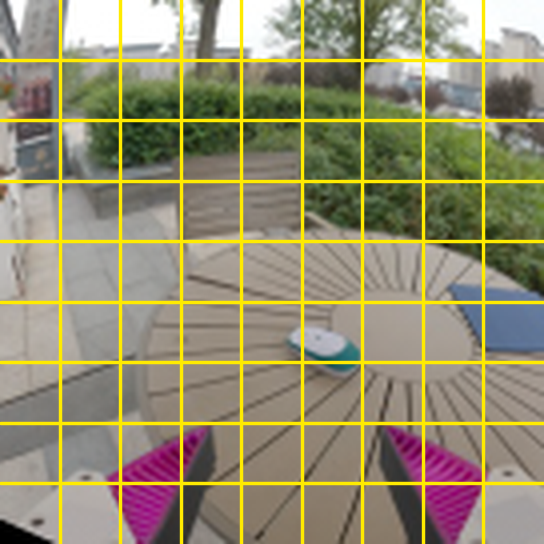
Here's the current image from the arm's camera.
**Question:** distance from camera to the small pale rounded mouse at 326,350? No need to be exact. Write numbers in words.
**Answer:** Forty-four centimetres

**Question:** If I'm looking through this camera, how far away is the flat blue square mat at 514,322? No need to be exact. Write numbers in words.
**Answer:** Fifty-three centimetres

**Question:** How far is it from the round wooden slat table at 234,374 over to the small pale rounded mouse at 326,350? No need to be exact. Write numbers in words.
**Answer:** Twelve centimetres

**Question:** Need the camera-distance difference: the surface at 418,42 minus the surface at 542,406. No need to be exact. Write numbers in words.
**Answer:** Four hundred forty-four centimetres

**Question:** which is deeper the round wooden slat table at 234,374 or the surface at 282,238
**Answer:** The surface at 282,238

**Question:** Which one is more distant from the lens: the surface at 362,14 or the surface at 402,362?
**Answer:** The surface at 362,14

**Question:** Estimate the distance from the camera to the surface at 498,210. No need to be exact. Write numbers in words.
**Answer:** One hundred sixty-six centimetres

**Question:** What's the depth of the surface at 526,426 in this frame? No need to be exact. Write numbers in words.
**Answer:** Thirty-four centimetres

